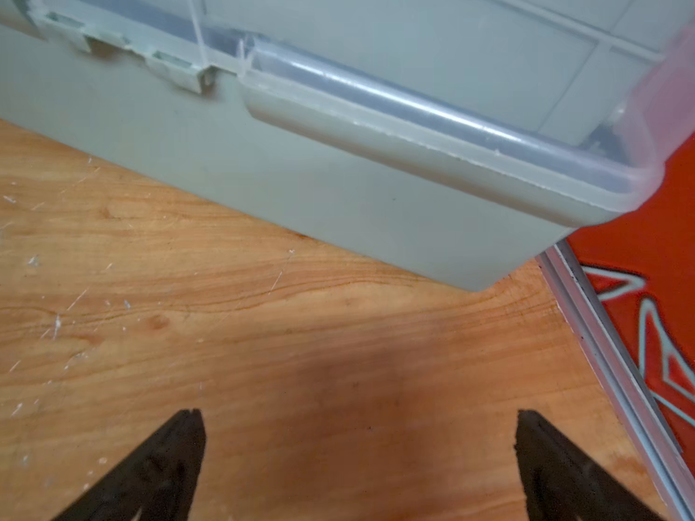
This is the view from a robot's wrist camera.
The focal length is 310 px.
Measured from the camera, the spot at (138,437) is 15.2cm away.
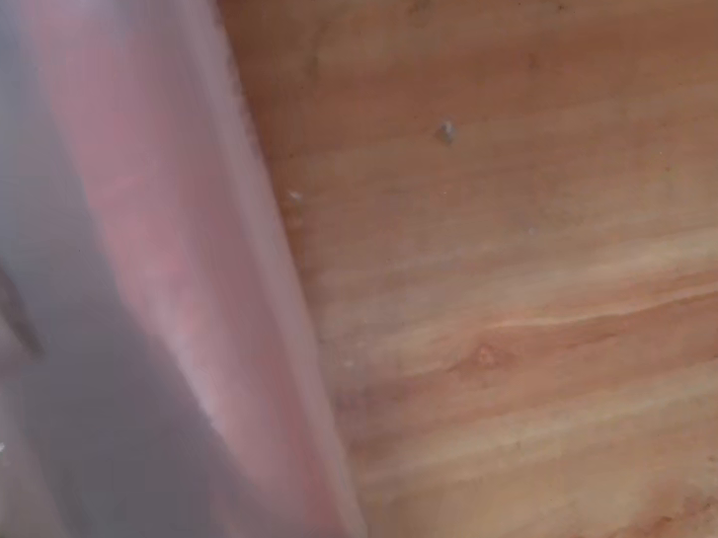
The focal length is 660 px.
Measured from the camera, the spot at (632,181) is 14.0cm away.
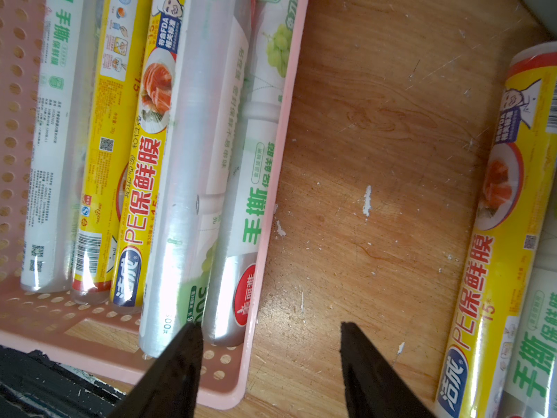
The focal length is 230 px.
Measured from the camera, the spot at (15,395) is 28.7cm away.
